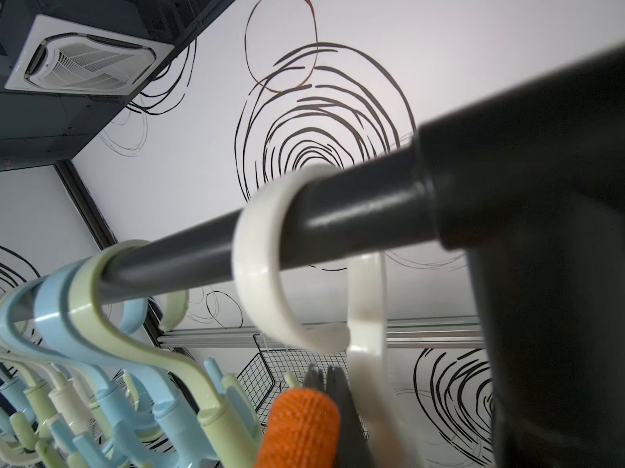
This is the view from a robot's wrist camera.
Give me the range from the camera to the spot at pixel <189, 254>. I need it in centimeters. I'd estimate 8.3 centimeters.
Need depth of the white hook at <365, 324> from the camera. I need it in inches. That's 3.5 inches.
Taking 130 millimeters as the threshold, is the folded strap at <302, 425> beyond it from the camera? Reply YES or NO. NO.
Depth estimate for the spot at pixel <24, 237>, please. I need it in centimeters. Close to 64.5 centimeters.
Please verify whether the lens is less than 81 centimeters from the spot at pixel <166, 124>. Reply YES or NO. YES.
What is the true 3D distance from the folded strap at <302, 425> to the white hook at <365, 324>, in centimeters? 3.5 centimeters
